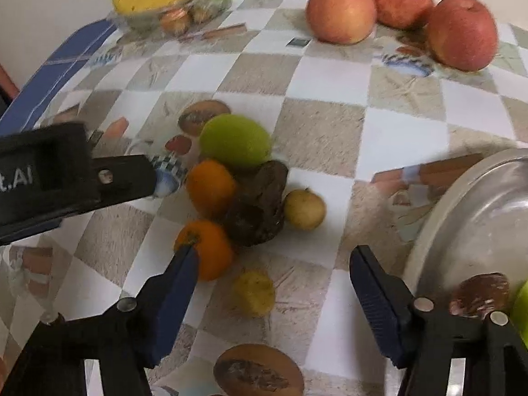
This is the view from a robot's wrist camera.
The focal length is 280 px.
(1) Any idea which is longer in real life, the green fruit located at [233, 141] or the small brownish-yellow fruit located at [304, 208]?
(1) the small brownish-yellow fruit
(2) the green fruit
Solution: 2
(2) Left or right: which way does the small brownish-yellow fruit located at [304, 208] travel to reach the orange located at [205, 235] in this shot?
(1) right
(2) left
Solution: 2
(3) Vertically in the frame, which direction is the green fruit located at [233, 141] from the orange located at [205, 235]: down or up?
(1) down
(2) up
Solution: 2
